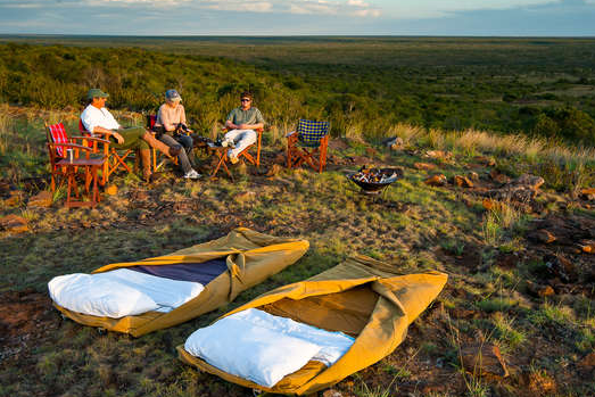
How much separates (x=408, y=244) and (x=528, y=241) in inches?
52.1

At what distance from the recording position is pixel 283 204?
5869 millimetres

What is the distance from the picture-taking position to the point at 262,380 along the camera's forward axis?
94.8 inches

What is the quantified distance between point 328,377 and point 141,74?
64.9 ft

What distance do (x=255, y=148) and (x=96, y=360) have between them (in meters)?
5.66

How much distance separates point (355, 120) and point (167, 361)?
10.8 m

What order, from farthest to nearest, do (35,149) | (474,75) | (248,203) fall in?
(474,75) > (35,149) > (248,203)

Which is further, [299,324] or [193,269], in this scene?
[193,269]

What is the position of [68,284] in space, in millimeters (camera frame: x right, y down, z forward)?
(-1626, 616, 3302)

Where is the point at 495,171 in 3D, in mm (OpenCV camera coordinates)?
(3311, -457, 7508)

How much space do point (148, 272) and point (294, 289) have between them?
4.06 ft

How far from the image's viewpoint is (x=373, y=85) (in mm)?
31767

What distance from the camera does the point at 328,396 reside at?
253 cm

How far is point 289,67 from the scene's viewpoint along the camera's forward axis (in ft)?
166

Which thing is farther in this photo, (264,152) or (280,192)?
(264,152)

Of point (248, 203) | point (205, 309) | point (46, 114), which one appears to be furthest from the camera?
point (46, 114)

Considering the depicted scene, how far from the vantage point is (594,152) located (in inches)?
351

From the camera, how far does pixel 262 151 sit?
831 cm

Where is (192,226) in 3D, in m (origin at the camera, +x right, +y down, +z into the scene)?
(-1.17, 0.32, 5.13)

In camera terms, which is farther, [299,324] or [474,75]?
[474,75]

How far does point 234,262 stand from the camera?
12.7ft

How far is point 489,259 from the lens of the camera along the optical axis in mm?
4480

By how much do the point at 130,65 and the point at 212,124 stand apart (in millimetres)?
14379
